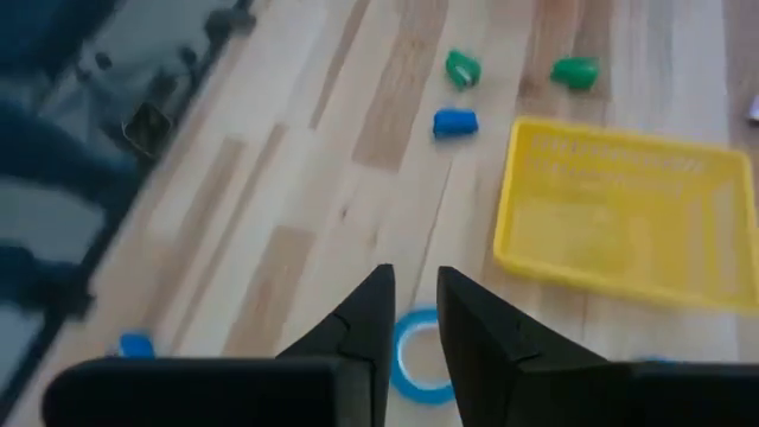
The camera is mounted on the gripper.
Distance from the claw tips to the yellow basket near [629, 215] is estimated at twenty-seven centimetres.
To line the gripper up with the blue tape roll near [420, 319], it should move two centimetres right and eleven centimetres down.
The forward distance from the fingertips along the tool axis to the blue tape roll near [420, 319] is fourteen centimetres.
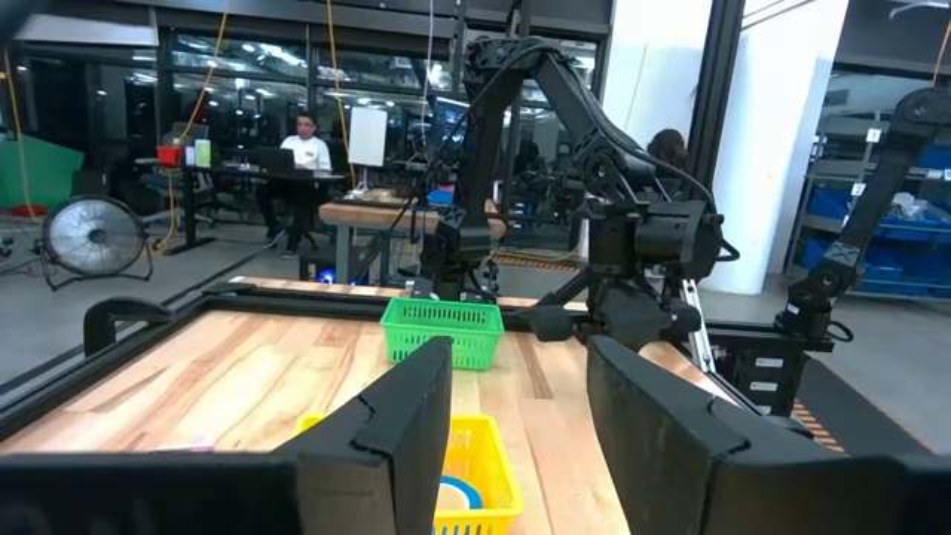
Distance from the claw tips to the yellow basket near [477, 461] is estimated at thirty-one centimetres.
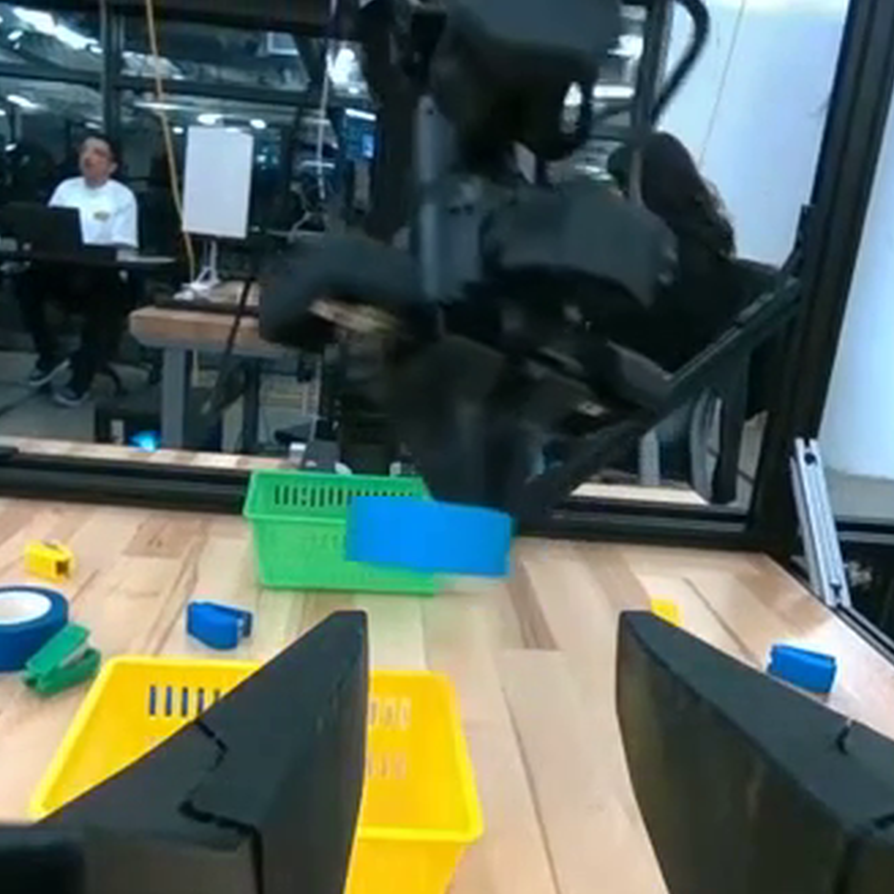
Distance from the claw tips to the yellow basket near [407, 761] is estimated at thirty-one centimetres.
